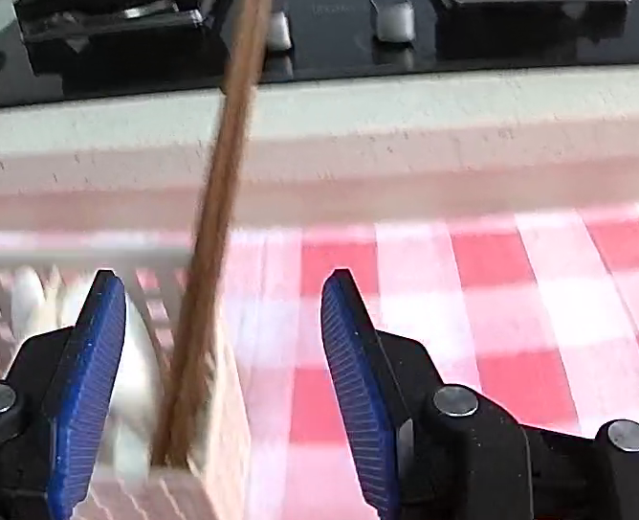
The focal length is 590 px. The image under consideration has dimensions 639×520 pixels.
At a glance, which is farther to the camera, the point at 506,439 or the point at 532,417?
the point at 532,417

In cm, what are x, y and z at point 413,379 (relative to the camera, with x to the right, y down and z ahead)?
(1.5, 2.0, 9.4)

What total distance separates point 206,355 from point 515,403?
19.6 cm

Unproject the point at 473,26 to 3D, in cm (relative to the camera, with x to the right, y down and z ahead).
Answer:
(14.6, -20.4, 49.5)

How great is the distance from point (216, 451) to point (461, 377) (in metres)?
0.179

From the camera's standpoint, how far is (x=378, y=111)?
1.315 feet

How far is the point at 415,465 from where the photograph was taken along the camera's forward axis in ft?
0.260

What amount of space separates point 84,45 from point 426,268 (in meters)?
0.396

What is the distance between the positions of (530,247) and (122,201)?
310 millimetres

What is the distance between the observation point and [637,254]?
408mm

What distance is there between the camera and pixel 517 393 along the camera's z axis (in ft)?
1.100

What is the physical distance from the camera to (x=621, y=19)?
19.55 inches

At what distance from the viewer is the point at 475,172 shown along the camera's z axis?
41.8cm

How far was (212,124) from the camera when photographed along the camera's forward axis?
1.323 ft

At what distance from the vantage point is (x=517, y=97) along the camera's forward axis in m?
0.403

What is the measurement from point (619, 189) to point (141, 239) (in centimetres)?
38.7

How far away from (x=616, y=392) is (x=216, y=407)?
0.246m

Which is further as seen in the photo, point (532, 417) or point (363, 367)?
point (532, 417)

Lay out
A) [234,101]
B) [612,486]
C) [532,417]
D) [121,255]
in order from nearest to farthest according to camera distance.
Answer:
[612,486] → [234,101] → [121,255] → [532,417]

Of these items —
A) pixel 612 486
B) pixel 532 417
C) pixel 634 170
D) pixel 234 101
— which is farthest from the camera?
pixel 634 170

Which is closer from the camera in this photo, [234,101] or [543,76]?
[234,101]

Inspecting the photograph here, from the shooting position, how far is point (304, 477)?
1.006 feet

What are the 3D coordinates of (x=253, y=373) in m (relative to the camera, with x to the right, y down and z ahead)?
(-0.038, 0.071, 0.359)
